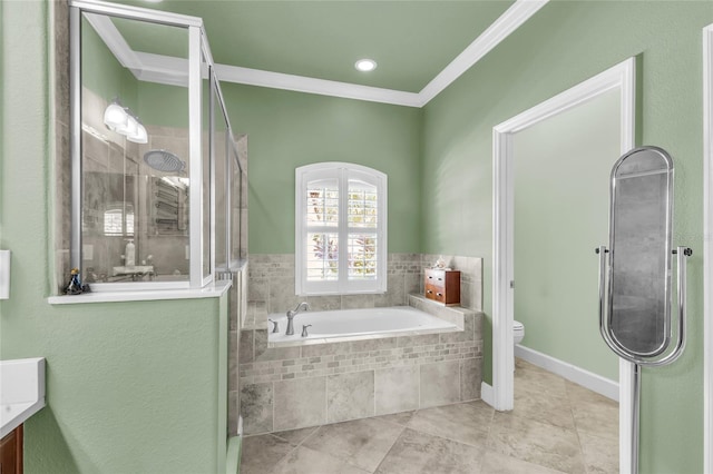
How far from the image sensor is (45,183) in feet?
4.16

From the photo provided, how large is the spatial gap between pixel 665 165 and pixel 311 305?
288cm

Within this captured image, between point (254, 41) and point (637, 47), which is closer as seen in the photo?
point (637, 47)

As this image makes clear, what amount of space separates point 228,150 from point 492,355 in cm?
256

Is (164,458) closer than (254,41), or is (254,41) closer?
(164,458)

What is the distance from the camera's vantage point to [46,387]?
1.26m

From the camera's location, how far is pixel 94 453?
4.26ft

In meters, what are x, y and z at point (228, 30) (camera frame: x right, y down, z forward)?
(-0.96, -1.56, 2.63)

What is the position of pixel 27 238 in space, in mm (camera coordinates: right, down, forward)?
(-1179, 6, 1251)

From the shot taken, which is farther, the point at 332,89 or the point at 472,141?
the point at 332,89

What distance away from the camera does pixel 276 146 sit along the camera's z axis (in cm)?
346

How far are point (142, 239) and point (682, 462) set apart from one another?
2.46 meters

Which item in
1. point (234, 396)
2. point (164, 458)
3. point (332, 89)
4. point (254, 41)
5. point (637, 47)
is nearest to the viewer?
point (164, 458)

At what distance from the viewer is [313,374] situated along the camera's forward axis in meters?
2.47

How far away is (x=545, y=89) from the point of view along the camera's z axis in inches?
87.8

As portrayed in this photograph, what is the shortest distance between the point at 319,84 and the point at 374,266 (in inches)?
77.0

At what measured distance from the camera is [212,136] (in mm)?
1812

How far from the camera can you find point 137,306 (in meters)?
1.34

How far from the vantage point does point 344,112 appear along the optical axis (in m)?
3.66

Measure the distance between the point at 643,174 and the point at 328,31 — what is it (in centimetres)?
225

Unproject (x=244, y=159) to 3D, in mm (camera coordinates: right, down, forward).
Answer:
(-1073, -742, 3348)

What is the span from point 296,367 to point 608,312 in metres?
1.88

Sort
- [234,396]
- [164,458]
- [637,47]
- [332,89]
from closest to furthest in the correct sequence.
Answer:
1. [164,458]
2. [637,47]
3. [234,396]
4. [332,89]
